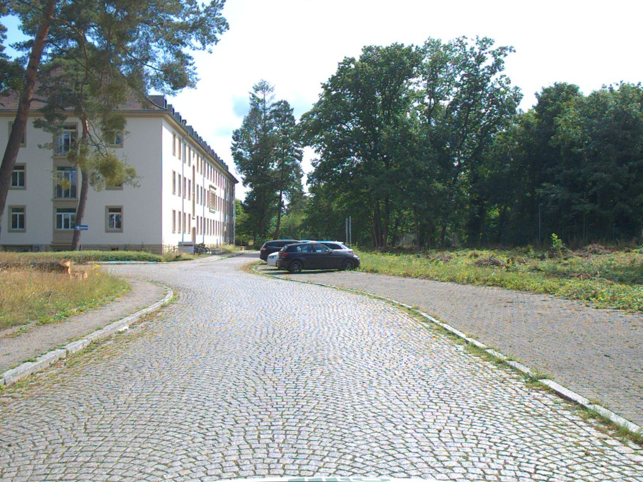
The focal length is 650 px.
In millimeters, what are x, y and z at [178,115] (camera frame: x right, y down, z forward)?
(-15215, -12742, 68439)

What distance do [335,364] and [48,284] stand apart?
29.9ft

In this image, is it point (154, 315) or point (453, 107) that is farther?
point (453, 107)

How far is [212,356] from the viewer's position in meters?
8.55

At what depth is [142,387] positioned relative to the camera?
690cm

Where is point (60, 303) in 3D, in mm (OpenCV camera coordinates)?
(-5455, 1239, 13403)

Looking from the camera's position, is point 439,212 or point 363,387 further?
point 439,212

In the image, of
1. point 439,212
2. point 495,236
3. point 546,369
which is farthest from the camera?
point 495,236

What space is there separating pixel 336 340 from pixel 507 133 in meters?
75.1

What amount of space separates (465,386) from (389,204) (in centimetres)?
7281

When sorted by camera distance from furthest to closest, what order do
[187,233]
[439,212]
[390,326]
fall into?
[439,212], [187,233], [390,326]

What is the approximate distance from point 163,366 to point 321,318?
5.37 meters

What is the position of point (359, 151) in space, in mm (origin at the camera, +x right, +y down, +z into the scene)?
(4399, -9807, 74665)

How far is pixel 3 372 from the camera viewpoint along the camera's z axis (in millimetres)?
7445

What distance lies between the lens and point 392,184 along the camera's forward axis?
68.8m

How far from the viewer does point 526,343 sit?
10.3 metres

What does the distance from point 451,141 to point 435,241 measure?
1171 centimetres

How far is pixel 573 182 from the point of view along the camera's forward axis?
2768 inches

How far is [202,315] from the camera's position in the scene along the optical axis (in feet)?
44.7

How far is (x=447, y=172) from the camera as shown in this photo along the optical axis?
73.5 meters

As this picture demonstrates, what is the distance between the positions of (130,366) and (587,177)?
70.9m

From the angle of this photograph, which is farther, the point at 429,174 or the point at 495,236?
the point at 495,236

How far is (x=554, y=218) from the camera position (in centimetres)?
7224
